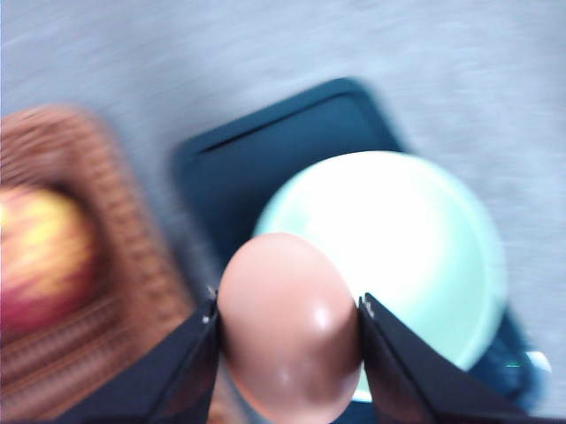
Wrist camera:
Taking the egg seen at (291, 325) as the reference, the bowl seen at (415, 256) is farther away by 16 cm.
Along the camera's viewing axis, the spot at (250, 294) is 11 cm out.
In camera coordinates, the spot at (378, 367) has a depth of 10 cm.
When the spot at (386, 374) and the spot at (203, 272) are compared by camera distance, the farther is the spot at (203, 272).
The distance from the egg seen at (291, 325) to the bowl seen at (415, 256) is 18 cm.
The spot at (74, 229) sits 21 cm from the camera.
